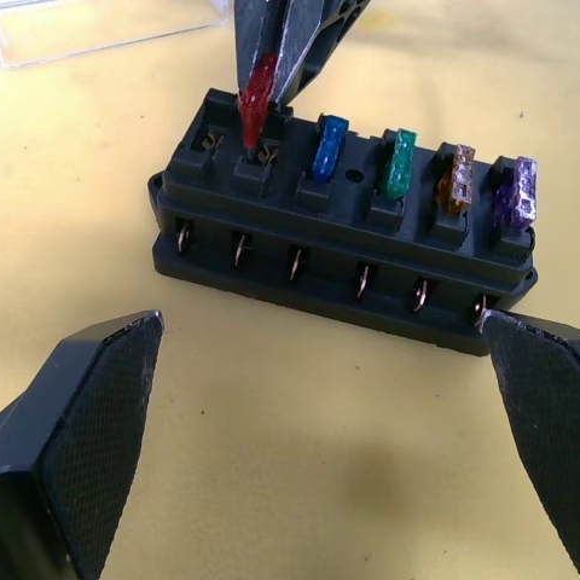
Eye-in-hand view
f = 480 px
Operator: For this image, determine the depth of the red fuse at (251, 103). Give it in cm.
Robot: about 11.6 centimetres
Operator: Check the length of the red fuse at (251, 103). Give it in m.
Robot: about 0.022 metres
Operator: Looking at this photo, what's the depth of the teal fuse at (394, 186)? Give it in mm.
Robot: about 119 millimetres
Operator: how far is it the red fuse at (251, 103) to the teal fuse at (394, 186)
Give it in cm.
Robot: about 4.1 centimetres
